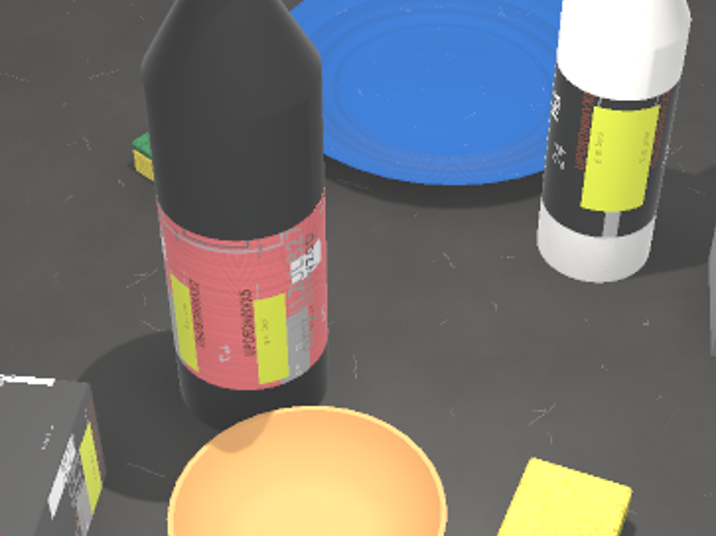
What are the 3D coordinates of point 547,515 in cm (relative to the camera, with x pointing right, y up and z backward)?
(10.2, -13.4, -82.3)

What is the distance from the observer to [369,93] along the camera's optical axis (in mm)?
1126

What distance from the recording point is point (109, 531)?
0.85 m

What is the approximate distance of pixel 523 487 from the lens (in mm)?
836

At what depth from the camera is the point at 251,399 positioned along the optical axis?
879 millimetres

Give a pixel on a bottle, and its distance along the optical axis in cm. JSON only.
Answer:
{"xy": [616, 77], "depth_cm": 87.6}

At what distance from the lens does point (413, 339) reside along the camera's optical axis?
955 millimetres

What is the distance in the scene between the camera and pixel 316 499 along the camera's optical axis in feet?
2.83

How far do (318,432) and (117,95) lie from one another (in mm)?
370

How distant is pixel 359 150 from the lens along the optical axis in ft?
3.49

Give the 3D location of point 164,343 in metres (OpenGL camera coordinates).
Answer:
(-0.117, -0.046, -0.954)

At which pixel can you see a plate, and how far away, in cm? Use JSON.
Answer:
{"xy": [436, 73], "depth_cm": 114.4}

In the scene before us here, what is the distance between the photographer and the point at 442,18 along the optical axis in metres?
1.19

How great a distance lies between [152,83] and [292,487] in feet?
0.81
